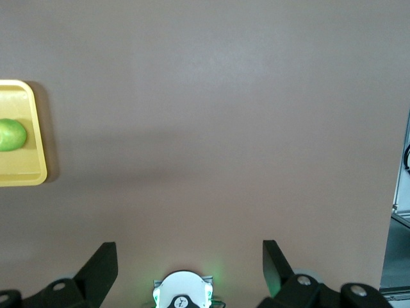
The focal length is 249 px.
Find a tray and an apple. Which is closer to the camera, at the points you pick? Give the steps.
Tray: at (25, 172), depth: about 66.0 cm
Apple: at (12, 135), depth: about 57.9 cm
Comparison: 57.9 < 66.0
Closer: apple
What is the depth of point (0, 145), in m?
0.572
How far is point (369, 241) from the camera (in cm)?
80.9
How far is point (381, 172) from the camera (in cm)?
75.0
